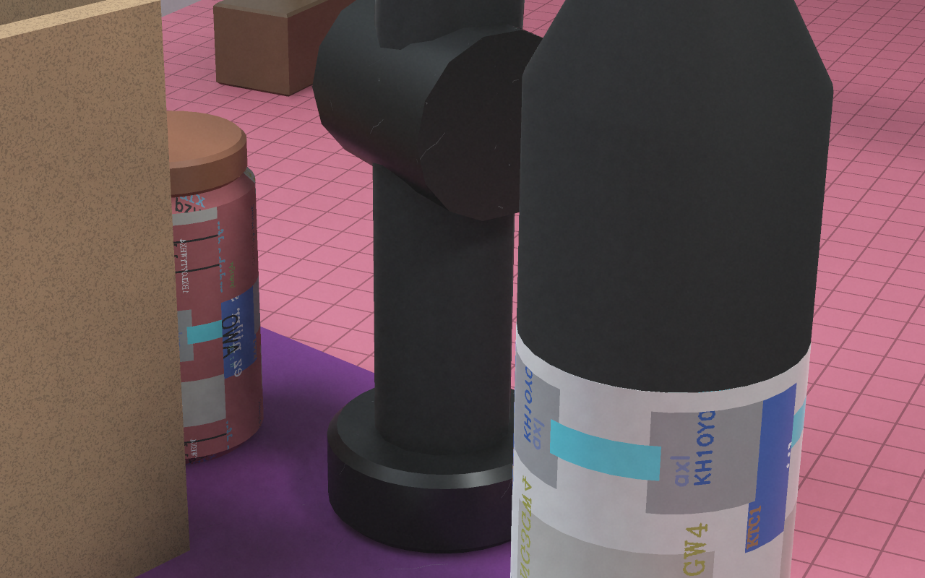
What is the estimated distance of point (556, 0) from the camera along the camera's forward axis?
1.510 m

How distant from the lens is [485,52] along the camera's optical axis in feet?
2.243

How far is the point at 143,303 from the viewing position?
2.310 ft

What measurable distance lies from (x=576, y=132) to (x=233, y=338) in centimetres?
31.3

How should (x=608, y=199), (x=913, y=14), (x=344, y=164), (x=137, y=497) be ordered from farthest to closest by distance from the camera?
(x=913, y=14), (x=344, y=164), (x=137, y=497), (x=608, y=199)

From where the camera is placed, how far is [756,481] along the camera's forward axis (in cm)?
56.5

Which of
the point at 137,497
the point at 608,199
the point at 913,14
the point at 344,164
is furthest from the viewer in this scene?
the point at 913,14

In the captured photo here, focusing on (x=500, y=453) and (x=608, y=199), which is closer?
(x=608, y=199)

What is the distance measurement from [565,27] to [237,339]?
1.023 ft

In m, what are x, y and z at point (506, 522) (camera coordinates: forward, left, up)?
(0.757, -0.017, -0.091)

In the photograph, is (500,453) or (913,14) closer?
(500,453)

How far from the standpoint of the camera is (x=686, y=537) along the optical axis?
56.3cm

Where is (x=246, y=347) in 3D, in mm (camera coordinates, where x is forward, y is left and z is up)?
(814, 91, -24)

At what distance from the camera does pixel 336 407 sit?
2.861 feet

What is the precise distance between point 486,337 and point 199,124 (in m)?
0.160

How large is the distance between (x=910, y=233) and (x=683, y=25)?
590 mm

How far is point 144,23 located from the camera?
668 mm

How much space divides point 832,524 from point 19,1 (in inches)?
14.81

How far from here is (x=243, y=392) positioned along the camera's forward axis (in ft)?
2.691

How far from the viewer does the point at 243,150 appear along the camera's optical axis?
2.597 feet

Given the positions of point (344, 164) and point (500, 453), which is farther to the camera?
point (344, 164)

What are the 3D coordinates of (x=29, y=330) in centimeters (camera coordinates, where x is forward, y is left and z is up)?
(66.8, 14.9, -1.4)

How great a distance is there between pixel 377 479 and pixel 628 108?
273 millimetres
